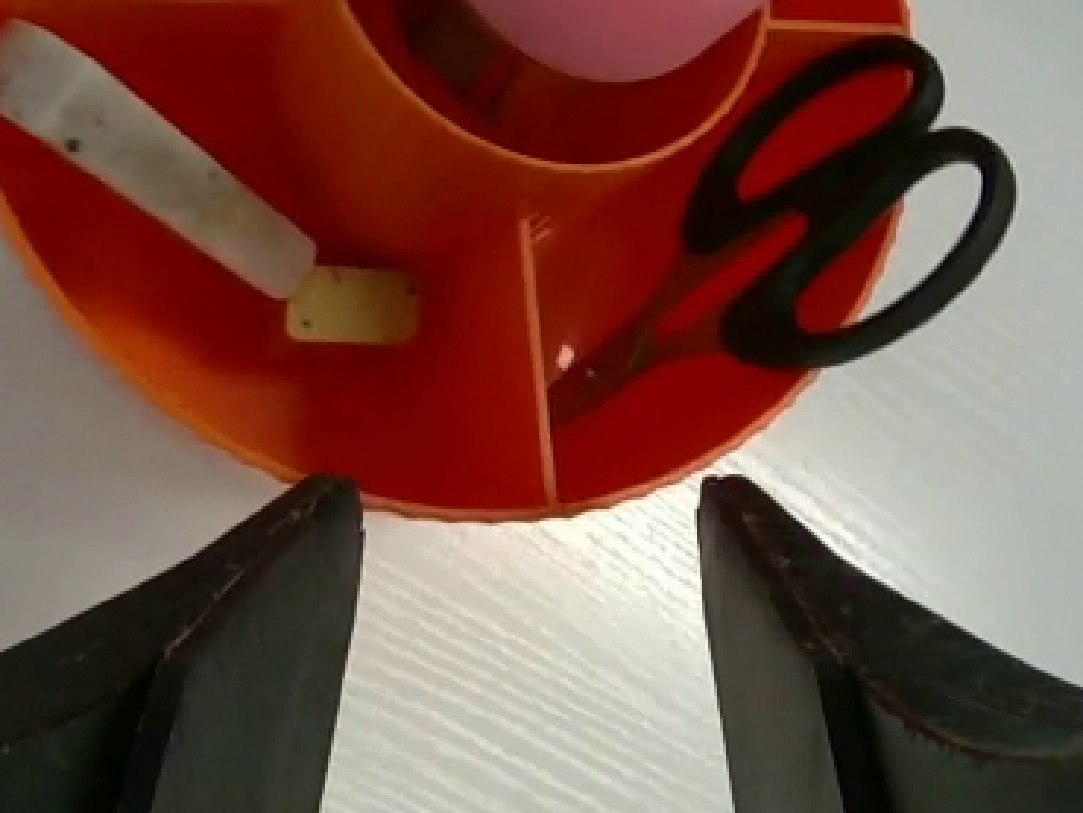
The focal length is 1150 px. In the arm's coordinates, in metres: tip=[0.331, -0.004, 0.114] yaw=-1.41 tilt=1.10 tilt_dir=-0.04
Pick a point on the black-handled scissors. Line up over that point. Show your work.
Black-handled scissors: at (859, 182)
Spot straight below the gripper: (469, 508)
Offset right in the image ~ 0.052 m
Offset up in the image ~ 0.048 m
Image right, in the arm's axes = (cos(yaw), sin(yaw)) = (cos(-1.41), sin(-1.41)) = (0.160, -0.987)
Image up, in the arm's axes = (-sin(yaw), cos(yaw)) = (0.987, 0.160)
Move = offset right * image right + offset up * image up = 0.052 * (0.160, -0.987) + 0.048 * (0.987, 0.160) = (0.056, -0.044) m
New position = tip + move = (0.331, -0.004) + (0.056, -0.044) = (0.387, -0.048) m
Length of the move = sqrt(0.056**2 + (-0.044)**2) = 0.071 m
Lined up before the move (within 0.02 m)? 0.071 >= 0.02, so no
